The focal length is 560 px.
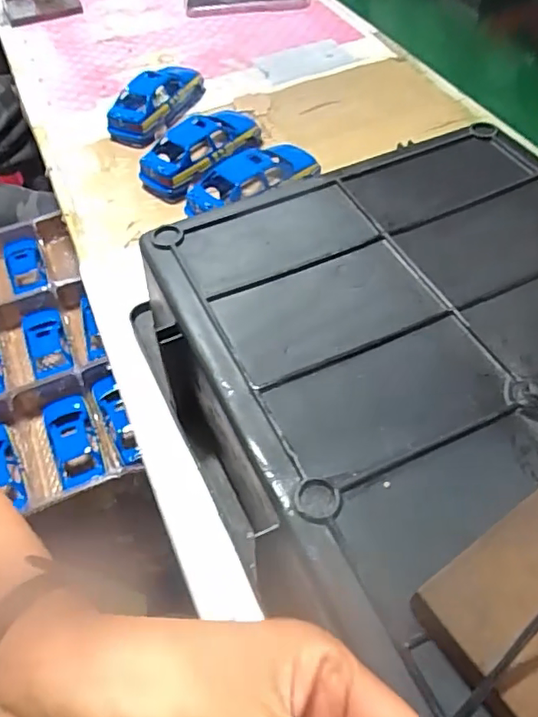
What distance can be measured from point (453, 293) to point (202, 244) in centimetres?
15.1

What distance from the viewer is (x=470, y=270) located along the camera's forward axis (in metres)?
0.33

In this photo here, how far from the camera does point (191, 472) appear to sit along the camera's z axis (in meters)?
0.38

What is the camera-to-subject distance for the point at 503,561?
213 mm

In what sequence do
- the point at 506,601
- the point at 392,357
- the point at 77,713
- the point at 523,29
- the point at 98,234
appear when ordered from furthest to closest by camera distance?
the point at 523,29
the point at 98,234
the point at 392,357
the point at 506,601
the point at 77,713

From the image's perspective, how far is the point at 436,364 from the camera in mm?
291

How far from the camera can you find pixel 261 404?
0.907 ft

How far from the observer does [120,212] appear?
20.88 inches

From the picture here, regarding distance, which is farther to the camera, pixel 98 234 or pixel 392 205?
pixel 98 234

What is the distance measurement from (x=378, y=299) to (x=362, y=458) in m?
0.10

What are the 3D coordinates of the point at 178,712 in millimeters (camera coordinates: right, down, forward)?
(-24, 94, 150)

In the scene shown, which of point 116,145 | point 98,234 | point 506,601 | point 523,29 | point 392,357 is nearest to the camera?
point 506,601

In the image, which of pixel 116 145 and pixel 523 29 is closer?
pixel 116 145

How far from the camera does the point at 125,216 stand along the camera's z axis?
526 millimetres

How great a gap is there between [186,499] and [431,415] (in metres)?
0.17

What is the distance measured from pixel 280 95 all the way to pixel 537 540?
556 millimetres

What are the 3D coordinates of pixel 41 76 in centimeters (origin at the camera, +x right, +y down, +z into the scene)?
(-28.2, -34.9, 69.8)

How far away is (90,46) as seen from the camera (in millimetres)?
742

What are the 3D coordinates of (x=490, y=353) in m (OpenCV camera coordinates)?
(0.116, -0.003, 0.296)

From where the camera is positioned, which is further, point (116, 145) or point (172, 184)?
point (116, 145)

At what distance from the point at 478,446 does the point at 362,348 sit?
0.08m

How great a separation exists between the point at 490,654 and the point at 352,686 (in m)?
0.06

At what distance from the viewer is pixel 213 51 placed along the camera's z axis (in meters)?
0.71
